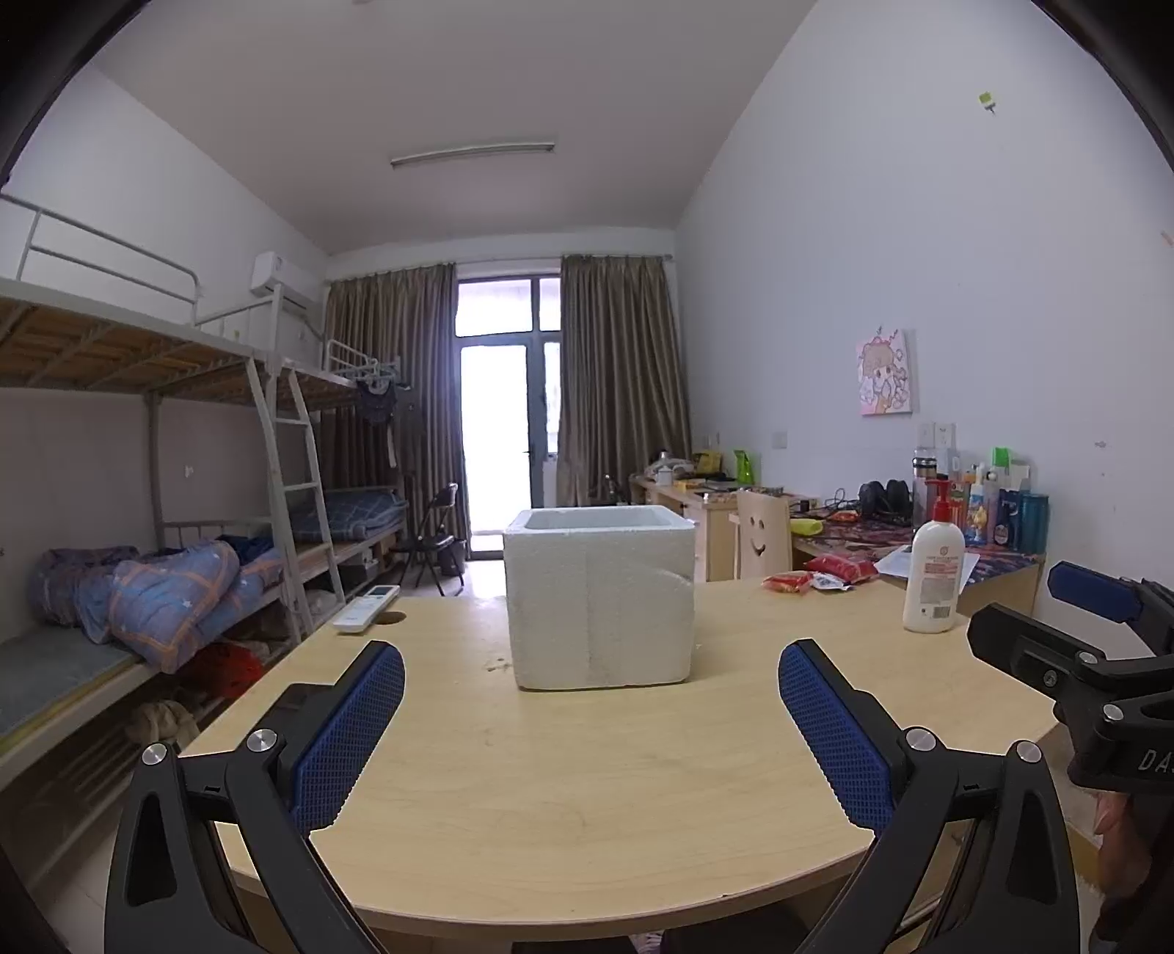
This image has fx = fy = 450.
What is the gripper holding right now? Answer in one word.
Nothing
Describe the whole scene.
The photo shows a dorm-style room with metal bunk beds on the left, desks along the right wall and a bright glass door between brown curtains at the back. In front is a light wooden table with an open white foam box, a remote, a white pump bottle and some red packets on it. The open jaws of a gripper reach in from the bottom of the view, and part of another gripper shows at the right.
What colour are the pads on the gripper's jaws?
Dark blue
the white foam box at pixel column 602, row 601 how wide
Use centimetres. Roughly is fine.
17
